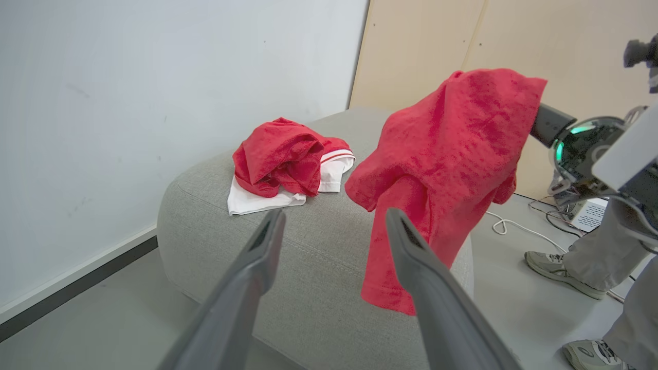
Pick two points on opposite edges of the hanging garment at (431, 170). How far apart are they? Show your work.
Real span ~ 11.3 cm
Edge pixels: (382, 130), (484, 213)
Span in the image = sqrt((484 - 382)**2 + (213 - 130)**2) = 132 px
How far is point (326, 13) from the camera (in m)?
1.048
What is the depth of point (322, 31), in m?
1.080
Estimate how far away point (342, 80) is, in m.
1.427
